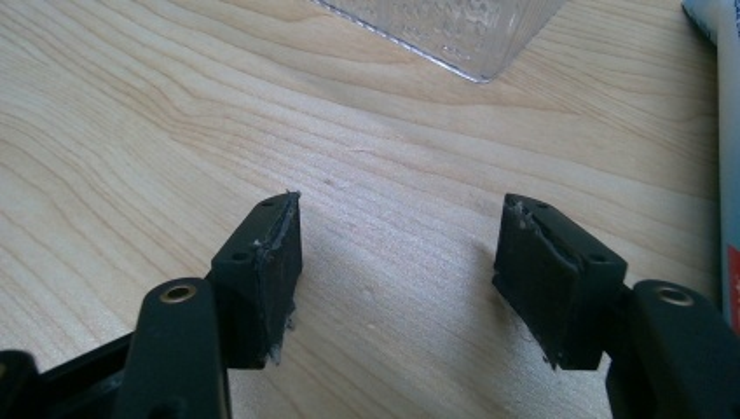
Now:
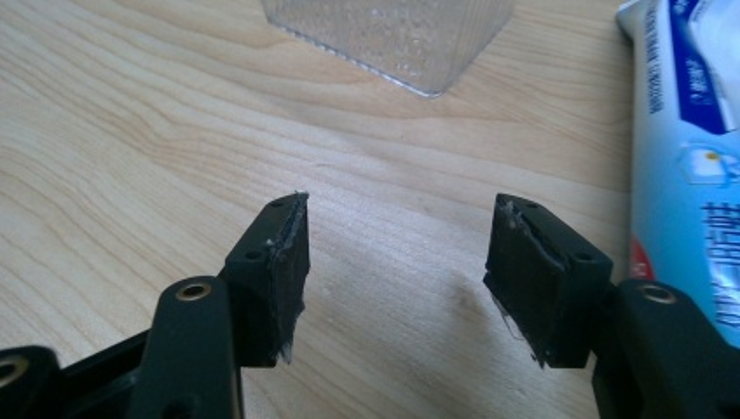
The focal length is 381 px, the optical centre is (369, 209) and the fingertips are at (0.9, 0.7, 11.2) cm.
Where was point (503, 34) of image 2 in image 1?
[558, 18]
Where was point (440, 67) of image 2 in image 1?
[493, 51]
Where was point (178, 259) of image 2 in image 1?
[198, 248]
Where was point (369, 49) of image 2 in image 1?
[413, 28]
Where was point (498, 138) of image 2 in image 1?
[556, 131]
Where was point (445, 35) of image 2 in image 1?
[502, 19]
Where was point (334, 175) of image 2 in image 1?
[374, 162]
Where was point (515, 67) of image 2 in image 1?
[573, 54]
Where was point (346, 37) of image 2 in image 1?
[388, 14]
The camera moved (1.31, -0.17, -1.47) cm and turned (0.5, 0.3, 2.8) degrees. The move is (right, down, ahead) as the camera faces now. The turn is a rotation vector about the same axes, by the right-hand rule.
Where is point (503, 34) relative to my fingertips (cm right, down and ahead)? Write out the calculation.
In image 1: (558, 18)
Lens distortion: small
Without the rotation = (558, 18) rotated by (-0.5, -0.3, -2.8) degrees = (545, 14)
Parallax in x = 545 - 503 = 42 px
Pixels from centre = 545 - 369 = 176 px
Depth = (focal length × move right - pixels from centre × move ahead) / parallax = (381 × 1.31 - 176 × (-1.47)) / 42 = (499.11 - (-258.72)) / 42 = 757.83 / 42 = 18.0 cm
Right of the camera = (x - centre x) × depth / focal length = (503 - 369) × 18.0 / 381 = 6.3 cm
Down from the camera = (y - centre y) × depth / focal length = (34 - 209) × 18.0 / 381 = -8.3 cm
From the fingertips = (right, down, depth) - fingertips = (6.3, -8.3, 18.0) - (0.9, 0.7, 11.2) = (5.4, -9.0, 6.8) cm
Between the fingers? no
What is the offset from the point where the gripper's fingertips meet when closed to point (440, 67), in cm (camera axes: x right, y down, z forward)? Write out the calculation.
In image 1: (493, 51)
Lens distortion: small
Without the rotation = (493, 51) rotated by (-0.5, -0.3, -2.8) degrees = (483, 49)
Parallax in x = 483 - 440 = 43 px
Pixels from centre = 483 - 369 = 114 px
Depth = (focal length × move right - pixels from centre × move ahead) / parallax = (381 × 1.31 - 114 × (-1.47)) / 43 = (499.11 - (-167.58)) / 43 = 666.69 / 43 = 15.5 cm
Right of the camera = (x - centre x) × depth / focal length = (440 - 369) × 15.5 / 381 = 2.9 cm
Down from the camera = (y - centre y) × depth / focal length = (67 - 209) × 15.5 / 381 = -5.8 cm
From the fingertips = (right, down, depth) - fingertips = (2.9, -5.8, 15.5) - (0.9, 0.7, 11.2) = (2.0, -6.5, 4.3) cm
Between the fingers? no
